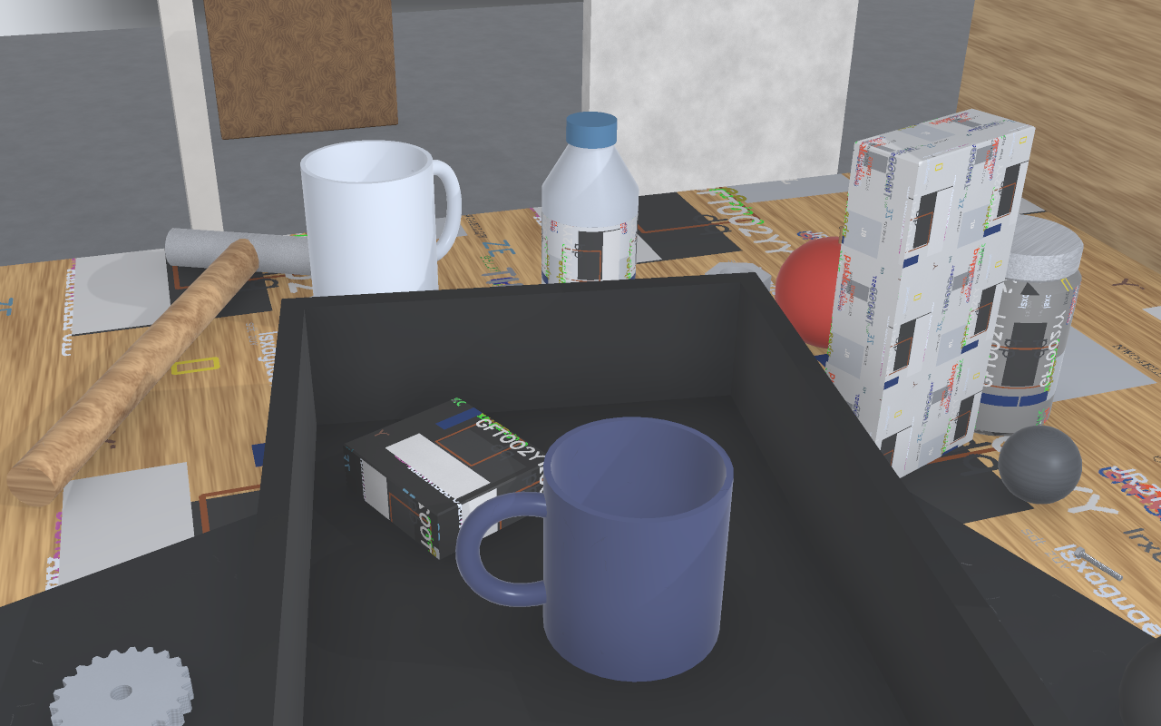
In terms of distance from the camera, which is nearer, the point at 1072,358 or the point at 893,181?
the point at 893,181

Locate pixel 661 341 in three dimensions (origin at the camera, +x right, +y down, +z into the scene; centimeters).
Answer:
(4.5, -1.2, 67.8)

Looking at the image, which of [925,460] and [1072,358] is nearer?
[925,460]

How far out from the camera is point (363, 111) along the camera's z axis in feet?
11.547

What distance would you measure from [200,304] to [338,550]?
0.833 ft

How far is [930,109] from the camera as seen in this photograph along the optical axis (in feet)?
12.457

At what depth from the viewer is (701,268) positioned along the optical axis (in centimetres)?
86.7

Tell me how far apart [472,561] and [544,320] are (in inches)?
7.71

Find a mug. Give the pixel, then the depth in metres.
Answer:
(620, 566), 0.469 metres

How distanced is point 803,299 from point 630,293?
127 millimetres

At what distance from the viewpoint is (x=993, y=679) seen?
406 millimetres

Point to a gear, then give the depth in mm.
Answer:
(125, 691), 484 mm

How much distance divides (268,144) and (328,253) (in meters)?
2.811

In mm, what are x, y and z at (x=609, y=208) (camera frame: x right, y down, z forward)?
(17, -91, 710)

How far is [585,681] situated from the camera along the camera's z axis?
496mm

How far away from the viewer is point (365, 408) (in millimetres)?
667

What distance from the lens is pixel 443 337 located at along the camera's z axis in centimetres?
65.4

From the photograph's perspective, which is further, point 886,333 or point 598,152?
point 598,152

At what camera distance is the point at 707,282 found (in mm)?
667
